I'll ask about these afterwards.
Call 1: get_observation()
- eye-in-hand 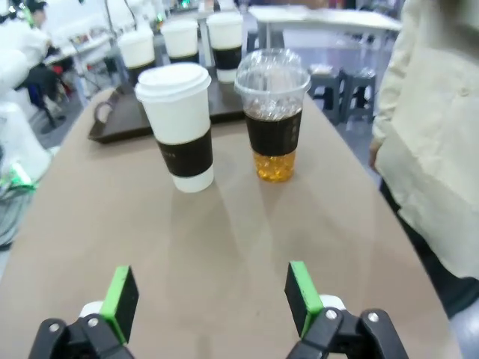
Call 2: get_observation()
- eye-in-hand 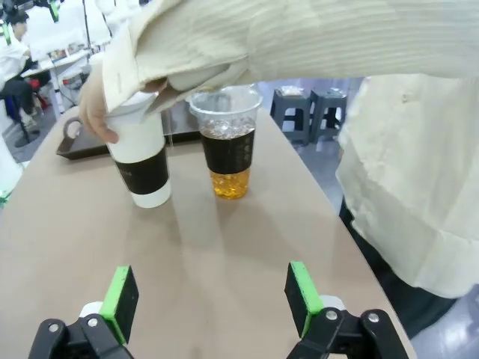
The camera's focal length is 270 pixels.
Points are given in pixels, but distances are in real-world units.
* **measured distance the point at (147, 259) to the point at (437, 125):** 399 mm
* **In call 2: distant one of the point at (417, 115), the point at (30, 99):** the point at (30, 99)
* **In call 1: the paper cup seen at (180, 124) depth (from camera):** 304 mm
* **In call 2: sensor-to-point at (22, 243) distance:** 326 mm
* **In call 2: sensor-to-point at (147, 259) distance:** 323 mm
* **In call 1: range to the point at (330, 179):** 389 mm
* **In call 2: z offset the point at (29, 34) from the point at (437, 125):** 1169 mm
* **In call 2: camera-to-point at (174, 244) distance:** 341 mm
